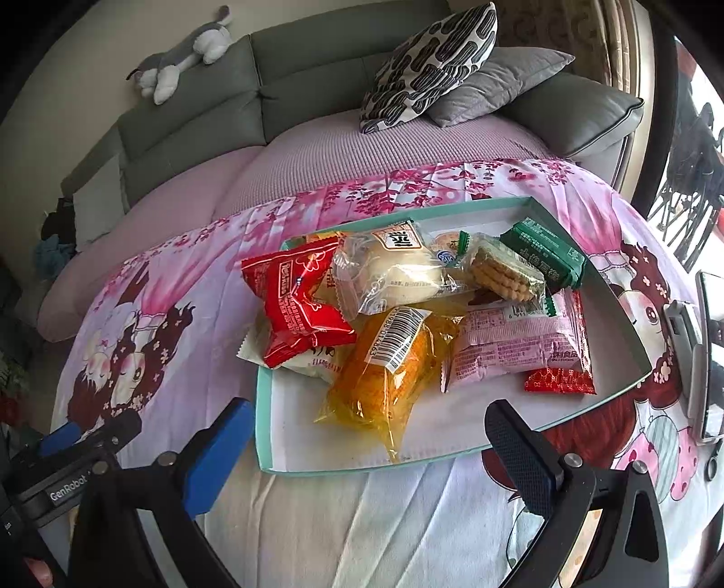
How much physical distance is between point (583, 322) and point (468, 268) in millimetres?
121

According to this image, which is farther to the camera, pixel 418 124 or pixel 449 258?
pixel 418 124

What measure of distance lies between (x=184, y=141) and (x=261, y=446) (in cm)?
121.0

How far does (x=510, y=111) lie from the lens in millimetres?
462

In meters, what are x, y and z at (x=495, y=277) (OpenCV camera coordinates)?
(0.080, -0.025, 0.159)

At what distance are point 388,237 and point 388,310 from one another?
48 millimetres

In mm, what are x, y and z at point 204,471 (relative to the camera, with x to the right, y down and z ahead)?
(-50, 47, 66)

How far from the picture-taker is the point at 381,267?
6.71 inches

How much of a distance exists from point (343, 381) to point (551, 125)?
0.630m

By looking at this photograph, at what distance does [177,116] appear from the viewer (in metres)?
0.711

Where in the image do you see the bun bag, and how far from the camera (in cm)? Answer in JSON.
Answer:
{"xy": [394, 276], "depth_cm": 17.1}

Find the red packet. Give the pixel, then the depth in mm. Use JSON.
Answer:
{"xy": [294, 303], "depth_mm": 167}

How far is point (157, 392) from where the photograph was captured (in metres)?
0.240

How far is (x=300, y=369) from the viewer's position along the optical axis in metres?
0.202

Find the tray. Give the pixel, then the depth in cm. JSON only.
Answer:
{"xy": [267, 425], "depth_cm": 18.1}

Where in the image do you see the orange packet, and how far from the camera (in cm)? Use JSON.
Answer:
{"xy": [389, 376], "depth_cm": 15.7}

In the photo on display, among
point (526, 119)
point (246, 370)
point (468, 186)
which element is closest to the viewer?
point (246, 370)

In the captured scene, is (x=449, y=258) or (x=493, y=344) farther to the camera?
(x=449, y=258)

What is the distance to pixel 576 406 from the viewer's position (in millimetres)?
155

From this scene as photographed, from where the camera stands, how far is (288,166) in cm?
49.3

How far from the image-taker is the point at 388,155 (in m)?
0.442
